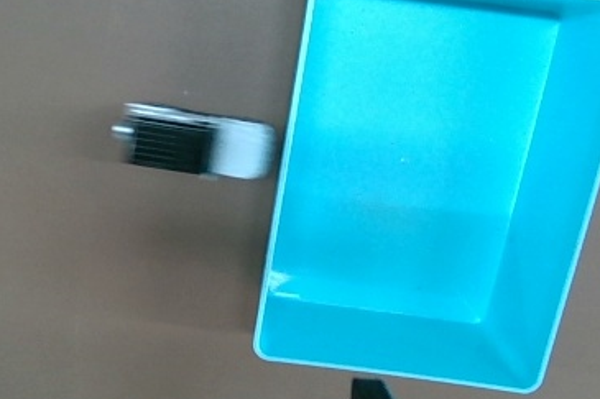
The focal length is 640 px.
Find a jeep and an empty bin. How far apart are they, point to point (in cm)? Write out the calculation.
Jeep: at (193, 145), depth ≈ 53.5 cm
Empty bin: at (577, 179), depth ≈ 50.0 cm
Offset in the image plane ≈ 30.7 cm
Depth offset = 53.5 − 50.0 = 3.5 cm
Distance = √(offset in the image plane² + depth offset²) = √(30.7² + 3.5²) = 30.9 cm
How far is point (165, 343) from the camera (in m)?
0.64
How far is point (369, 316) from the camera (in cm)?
61.1
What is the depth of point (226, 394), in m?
0.65
